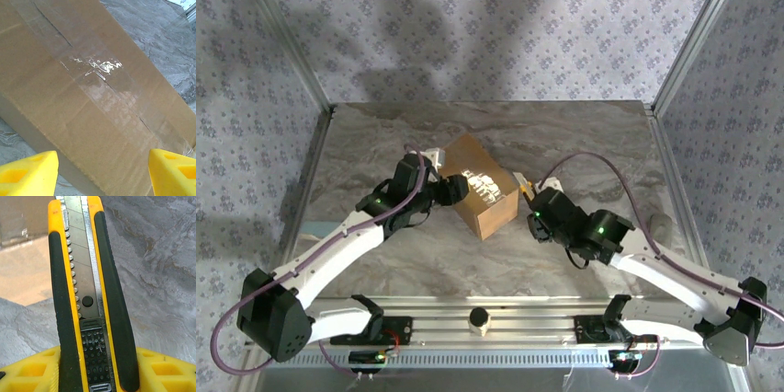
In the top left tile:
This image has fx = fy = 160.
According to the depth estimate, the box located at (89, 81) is 13.3 cm from the camera.
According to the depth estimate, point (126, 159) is 13.0 cm from the camera.
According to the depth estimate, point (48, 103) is 11.4 cm from the camera.
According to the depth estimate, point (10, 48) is 11.4 cm from the camera.
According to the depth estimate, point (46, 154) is 8.3 cm from the camera.
